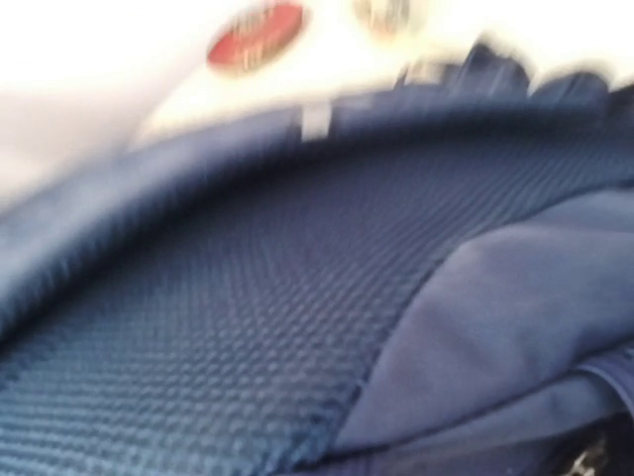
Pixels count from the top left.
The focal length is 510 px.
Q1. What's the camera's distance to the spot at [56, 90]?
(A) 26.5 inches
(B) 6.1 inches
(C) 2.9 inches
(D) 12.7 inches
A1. (A)

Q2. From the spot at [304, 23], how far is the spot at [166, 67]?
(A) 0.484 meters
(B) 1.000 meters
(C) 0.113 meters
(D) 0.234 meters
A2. (D)

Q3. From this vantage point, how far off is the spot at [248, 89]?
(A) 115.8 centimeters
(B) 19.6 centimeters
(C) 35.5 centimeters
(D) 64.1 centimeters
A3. (D)

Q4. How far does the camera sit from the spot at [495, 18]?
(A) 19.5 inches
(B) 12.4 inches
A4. (A)

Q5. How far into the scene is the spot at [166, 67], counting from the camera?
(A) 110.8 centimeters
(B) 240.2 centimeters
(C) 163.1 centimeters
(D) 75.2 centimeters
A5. (D)

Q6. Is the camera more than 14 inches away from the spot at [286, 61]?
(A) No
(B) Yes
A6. (B)

